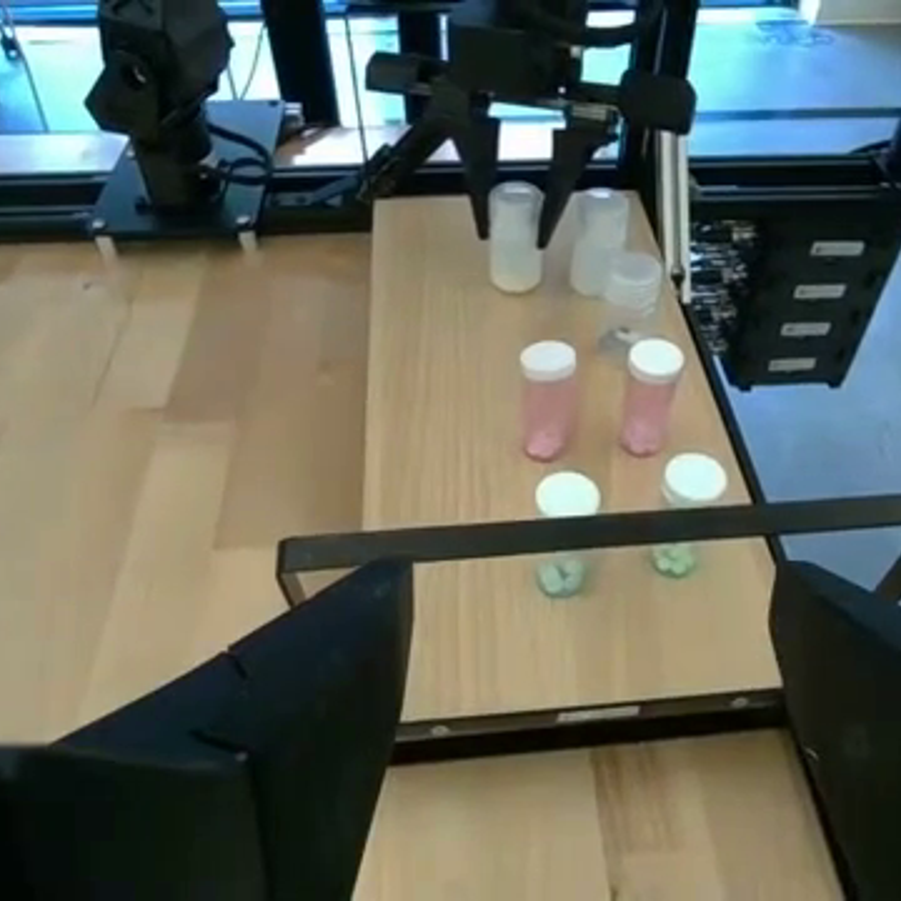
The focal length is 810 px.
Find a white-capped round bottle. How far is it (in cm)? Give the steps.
Pixel: (511, 198)
Edges: (515, 183), (515, 291)
Size in pixels = 291 - 183 = 108 px
Real size: about 6.7 cm
Distance = focal length * real size / size in pixels = 810 * 6.7 / 108 = 50.2 cm
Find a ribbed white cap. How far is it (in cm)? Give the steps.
Pixel: (569, 491)
Edges: (536, 494), (599, 494)
Size in pixels = 599 - 536 = 63 px
Real size: about 2.6 cm
Distance = focal length * real size / size in pixels = 810 * 2.6 / 63 = 33.4 cm
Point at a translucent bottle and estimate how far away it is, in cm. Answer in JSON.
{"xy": [697, 476], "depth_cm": 34.6}
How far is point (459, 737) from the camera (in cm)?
37.7
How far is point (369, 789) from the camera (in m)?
0.084
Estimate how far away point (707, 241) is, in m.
0.707
